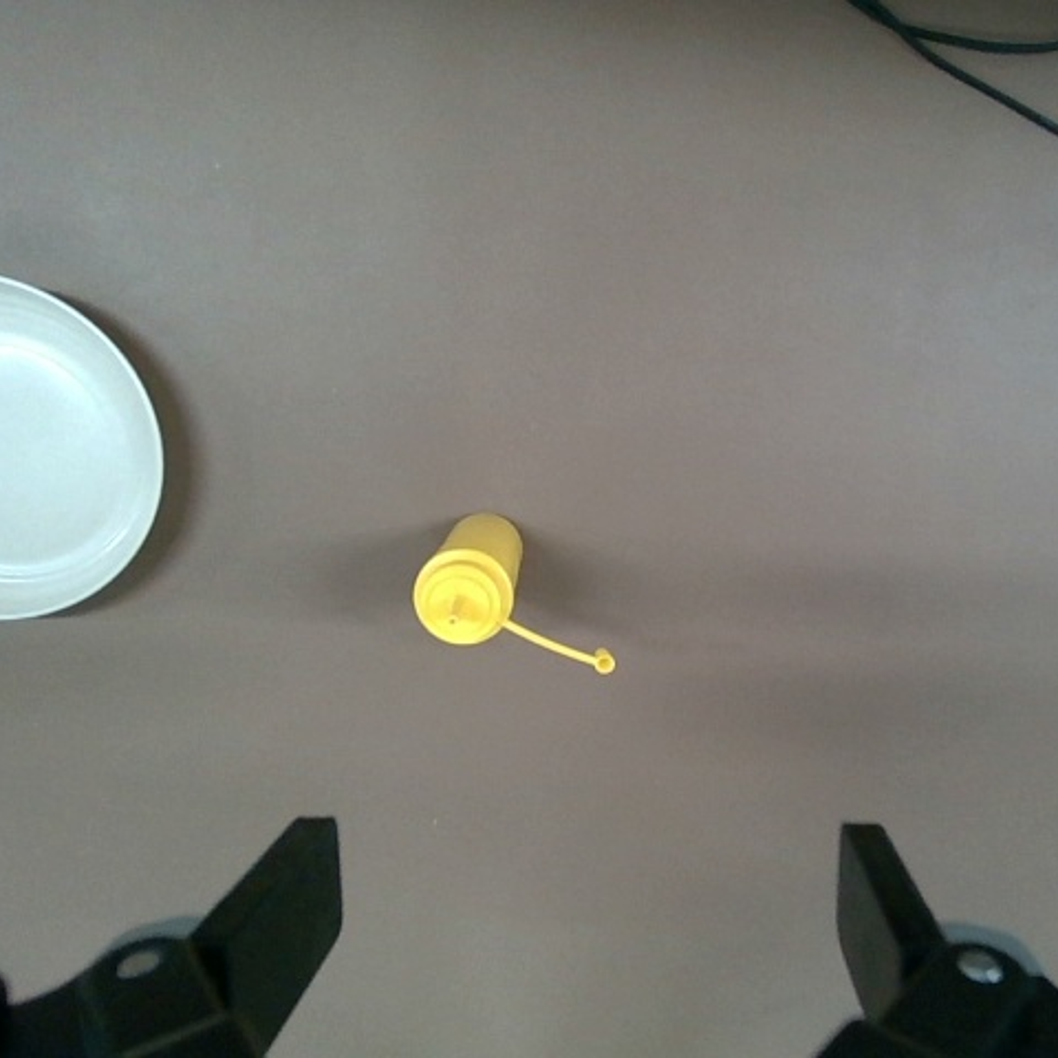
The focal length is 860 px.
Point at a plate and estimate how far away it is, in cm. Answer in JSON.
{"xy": [54, 446], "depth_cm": 50.3}
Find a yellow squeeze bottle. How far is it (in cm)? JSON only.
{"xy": [463, 589], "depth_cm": 40.4}
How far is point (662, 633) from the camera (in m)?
0.57
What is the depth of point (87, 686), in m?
0.54
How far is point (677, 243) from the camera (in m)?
0.53
